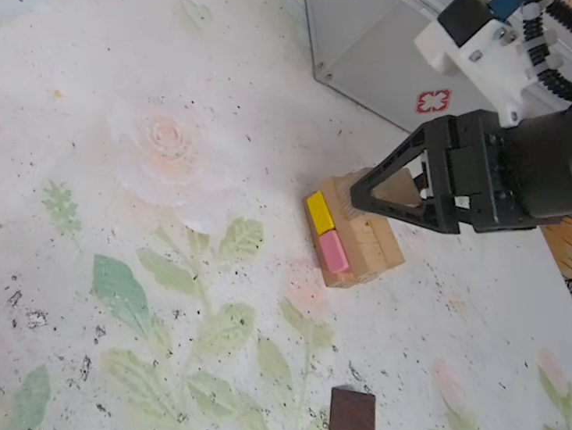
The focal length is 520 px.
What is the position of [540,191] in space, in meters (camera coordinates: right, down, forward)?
(0.140, -0.014, 0.344)

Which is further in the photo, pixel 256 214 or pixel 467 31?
pixel 256 214

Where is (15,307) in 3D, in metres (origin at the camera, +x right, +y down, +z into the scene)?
(-0.145, 0.047, 0.261)

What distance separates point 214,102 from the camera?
17.57 inches

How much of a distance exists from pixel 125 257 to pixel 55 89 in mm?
122

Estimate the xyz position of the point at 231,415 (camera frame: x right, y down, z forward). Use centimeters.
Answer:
(-3.7, 11.4, 32.8)

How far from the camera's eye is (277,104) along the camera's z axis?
50.6cm

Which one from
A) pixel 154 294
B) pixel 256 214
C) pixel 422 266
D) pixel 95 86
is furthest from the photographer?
pixel 422 266

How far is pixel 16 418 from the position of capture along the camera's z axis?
0.789 feet

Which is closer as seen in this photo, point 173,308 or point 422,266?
point 173,308

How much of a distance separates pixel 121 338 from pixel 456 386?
1.031 ft

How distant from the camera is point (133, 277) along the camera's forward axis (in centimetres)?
31.9

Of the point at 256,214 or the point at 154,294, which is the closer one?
the point at 154,294

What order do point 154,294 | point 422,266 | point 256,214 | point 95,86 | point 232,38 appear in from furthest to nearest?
point 422,266 → point 232,38 → point 256,214 → point 95,86 → point 154,294

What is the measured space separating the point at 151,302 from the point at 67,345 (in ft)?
0.202

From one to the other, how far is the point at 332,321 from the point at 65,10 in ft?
0.997

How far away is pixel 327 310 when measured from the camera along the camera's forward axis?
42.9 cm

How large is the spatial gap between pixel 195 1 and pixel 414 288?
0.323 m

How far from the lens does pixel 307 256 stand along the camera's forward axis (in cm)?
44.0

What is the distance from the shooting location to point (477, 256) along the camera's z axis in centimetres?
62.8

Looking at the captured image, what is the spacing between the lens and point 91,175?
32.9 centimetres

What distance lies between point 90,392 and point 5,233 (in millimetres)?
95

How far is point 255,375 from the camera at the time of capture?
13.96 inches
